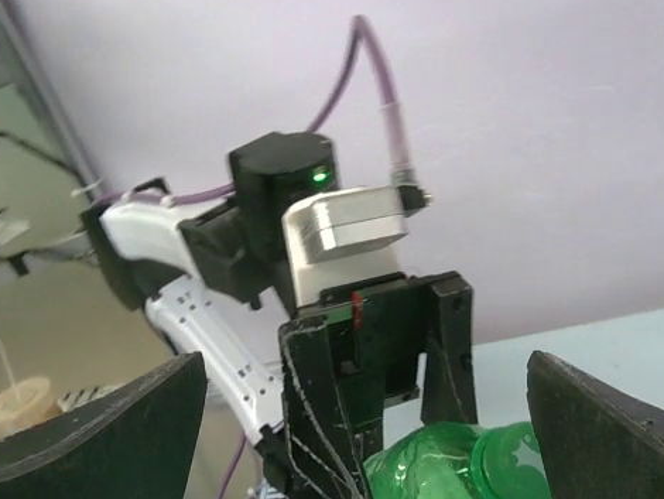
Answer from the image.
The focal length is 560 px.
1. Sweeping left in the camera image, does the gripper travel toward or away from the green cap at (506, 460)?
Away from
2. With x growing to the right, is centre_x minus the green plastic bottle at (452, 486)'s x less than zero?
Yes
